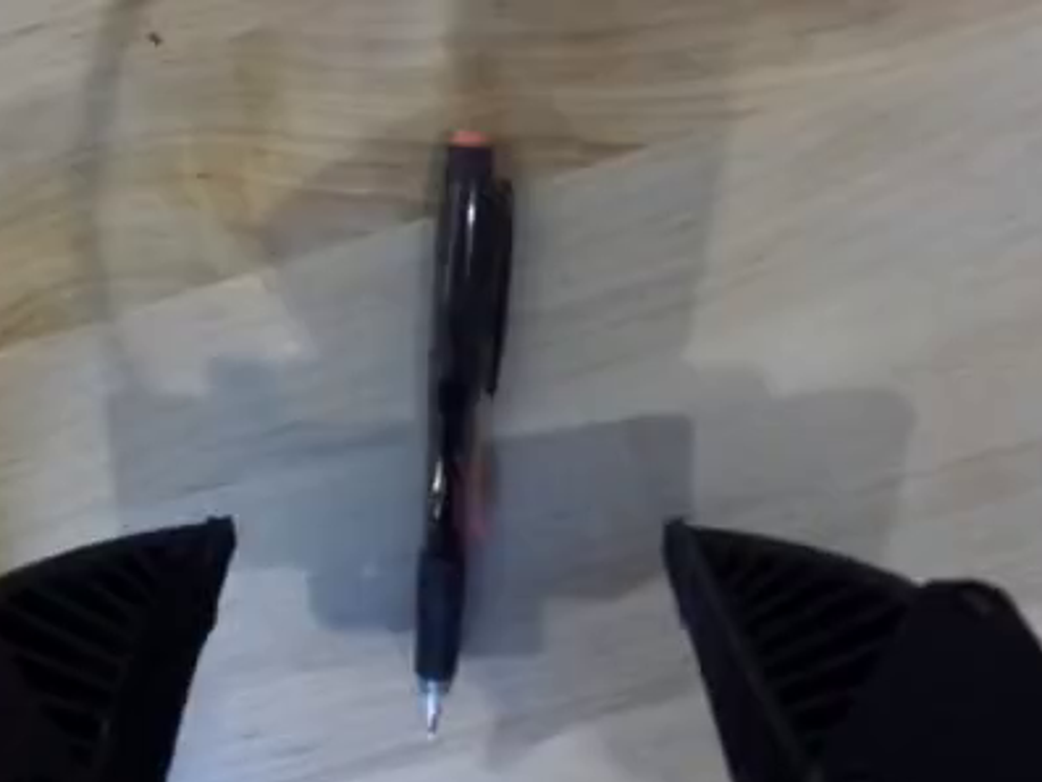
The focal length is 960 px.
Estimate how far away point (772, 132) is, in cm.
20.4
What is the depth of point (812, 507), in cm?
23.3
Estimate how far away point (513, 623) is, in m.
0.24
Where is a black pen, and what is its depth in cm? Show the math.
Location: (460, 431)
Edges: (449, 689), (480, 136)
Span in the image = sqrt((480 - 449)^2 + (689 - 136)^2) = 554 px
True span: about 13.2 cm
Depth = focal length * true span / span in the image = 960 * 13.2 / 554 = 22.9 cm
